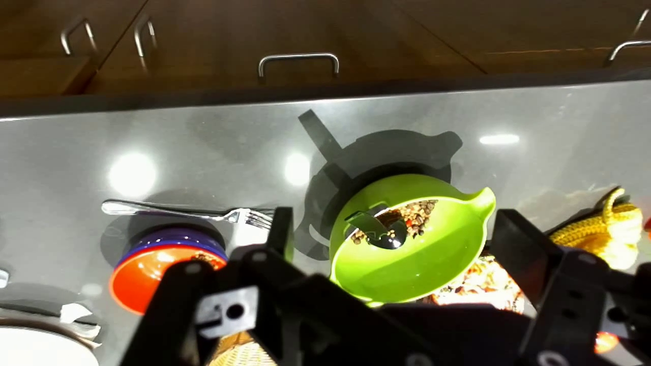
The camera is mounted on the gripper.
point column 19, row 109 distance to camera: 357 millimeters
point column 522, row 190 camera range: 532 millimeters
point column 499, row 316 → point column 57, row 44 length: 667 millimeters
